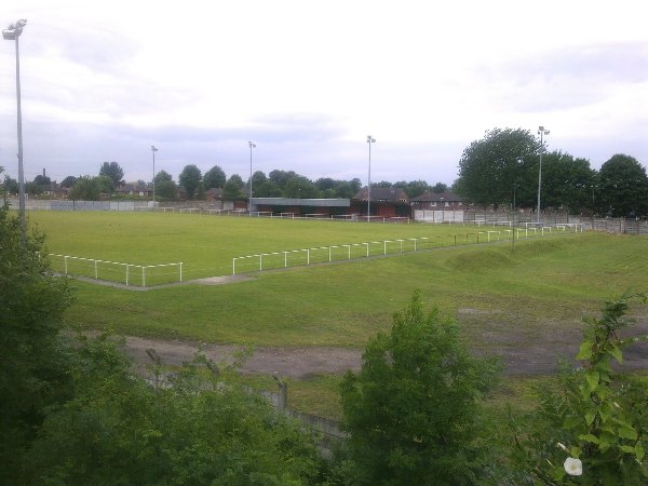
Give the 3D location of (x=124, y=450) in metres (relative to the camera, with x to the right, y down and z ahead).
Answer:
(-2.02, 2.11, 6.23)

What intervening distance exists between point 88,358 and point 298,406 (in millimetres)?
4325

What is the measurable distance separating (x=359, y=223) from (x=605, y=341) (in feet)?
226

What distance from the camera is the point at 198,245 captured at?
40562mm

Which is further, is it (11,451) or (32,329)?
(32,329)

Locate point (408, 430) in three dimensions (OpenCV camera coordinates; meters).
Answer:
(0.85, 1.89, 6.20)

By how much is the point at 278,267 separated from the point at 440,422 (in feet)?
78.4

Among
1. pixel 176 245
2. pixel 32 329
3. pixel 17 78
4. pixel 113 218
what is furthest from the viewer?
pixel 113 218

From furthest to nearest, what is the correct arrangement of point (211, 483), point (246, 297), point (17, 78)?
point (246, 297) → point (17, 78) → point (211, 483)

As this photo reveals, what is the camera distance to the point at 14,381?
26.2ft

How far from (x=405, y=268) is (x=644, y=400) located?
27.7m

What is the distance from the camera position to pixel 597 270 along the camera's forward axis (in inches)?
1335

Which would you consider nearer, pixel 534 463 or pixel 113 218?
pixel 534 463

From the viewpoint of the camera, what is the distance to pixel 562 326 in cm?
1920

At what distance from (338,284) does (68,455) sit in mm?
20117

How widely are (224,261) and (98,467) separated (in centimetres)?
2616

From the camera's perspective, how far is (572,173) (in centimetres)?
7994

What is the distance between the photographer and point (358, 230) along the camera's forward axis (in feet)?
189

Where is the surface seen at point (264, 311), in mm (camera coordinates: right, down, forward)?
(-1997, 2284, 20469)

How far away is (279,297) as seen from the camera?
2269 centimetres

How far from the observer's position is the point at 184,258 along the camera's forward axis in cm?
3356

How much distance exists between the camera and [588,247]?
47688mm
